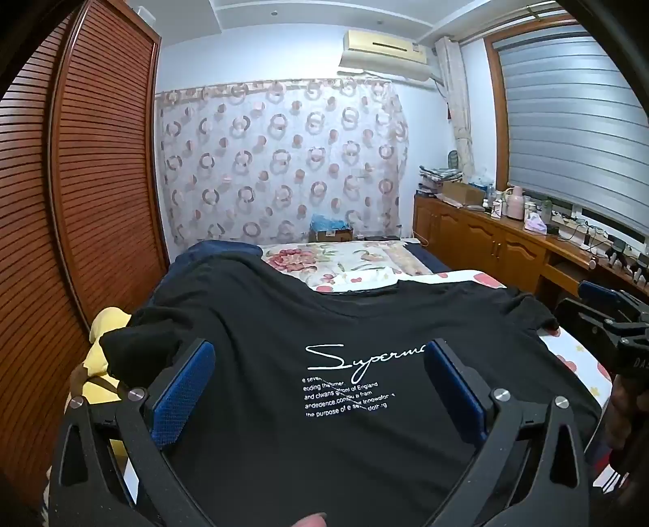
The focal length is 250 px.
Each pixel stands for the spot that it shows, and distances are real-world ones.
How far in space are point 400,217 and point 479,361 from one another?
7.276ft

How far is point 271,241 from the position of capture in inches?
86.46

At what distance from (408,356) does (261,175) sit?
78.14 inches

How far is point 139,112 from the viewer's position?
0.771 metres

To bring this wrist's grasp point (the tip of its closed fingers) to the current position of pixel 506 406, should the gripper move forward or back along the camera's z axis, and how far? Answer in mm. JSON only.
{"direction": "back", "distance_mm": 76}

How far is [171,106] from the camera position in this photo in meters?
1.523

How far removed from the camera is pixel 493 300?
0.392 m

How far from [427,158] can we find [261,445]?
2.556 meters

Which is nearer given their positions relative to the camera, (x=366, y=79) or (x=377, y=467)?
(x=377, y=467)

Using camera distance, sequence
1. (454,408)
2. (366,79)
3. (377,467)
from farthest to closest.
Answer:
1. (366,79)
2. (377,467)
3. (454,408)

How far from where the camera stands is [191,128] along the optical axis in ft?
5.433

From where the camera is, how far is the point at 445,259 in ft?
6.255

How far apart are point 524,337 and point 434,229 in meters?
1.918

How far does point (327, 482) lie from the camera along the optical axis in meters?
0.155

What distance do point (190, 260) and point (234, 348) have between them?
0.202m

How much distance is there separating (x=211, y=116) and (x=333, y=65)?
1138 mm

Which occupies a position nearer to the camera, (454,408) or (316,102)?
(454,408)

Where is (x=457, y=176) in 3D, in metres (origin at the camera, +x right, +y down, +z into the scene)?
(1.243, -0.877, 1.875)

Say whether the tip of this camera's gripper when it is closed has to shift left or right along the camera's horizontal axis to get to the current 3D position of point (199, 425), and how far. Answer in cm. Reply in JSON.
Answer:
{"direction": "left", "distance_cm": 11.1}

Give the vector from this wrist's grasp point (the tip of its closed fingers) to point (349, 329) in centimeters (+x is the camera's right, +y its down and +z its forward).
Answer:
(4.5, 4.6, 22.4)

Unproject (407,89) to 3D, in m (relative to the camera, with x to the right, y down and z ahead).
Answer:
(0.845, -1.747, 1.784)

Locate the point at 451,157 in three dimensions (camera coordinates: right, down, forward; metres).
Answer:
(1.310, -1.154, 2.030)

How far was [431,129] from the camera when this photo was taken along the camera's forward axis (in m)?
1.978

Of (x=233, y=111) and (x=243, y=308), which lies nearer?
(x=243, y=308)

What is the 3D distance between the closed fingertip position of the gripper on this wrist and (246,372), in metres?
0.146

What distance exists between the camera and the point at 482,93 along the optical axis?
4.520 ft

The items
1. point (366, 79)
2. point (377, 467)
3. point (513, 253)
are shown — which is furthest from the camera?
point (366, 79)
